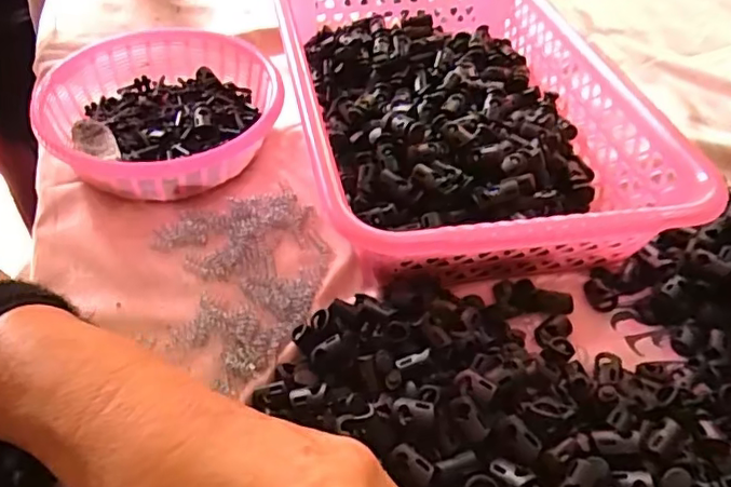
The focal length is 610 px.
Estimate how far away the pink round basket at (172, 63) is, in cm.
44.6
